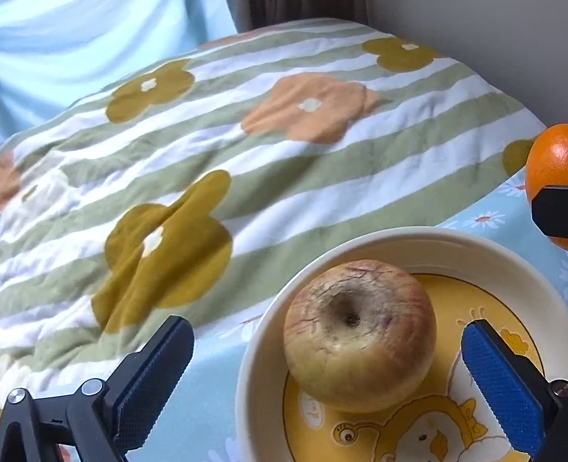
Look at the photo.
Q1. How much distance separates the camera from point (180, 157)?
A1. 582mm

Q2. distance from the cream plate at (496, 271) to the wrinkled reddish-yellow apple at (361, 333)?
A2. 112mm

Q3. For the log: distance between point (550, 428) and point (119, 309)?
A3. 488mm

Q4. Need depth of the wrinkled reddish-yellow apple at (361, 333) from the camera.
A4. 119mm

Q5. Need to know the nearer one: point (224, 270) or the cream plate at (496, 271).
A5. the cream plate at (496, 271)

Q6. What depth would a depth sensor at the camera report for point (550, 428)?
A6. 42mm

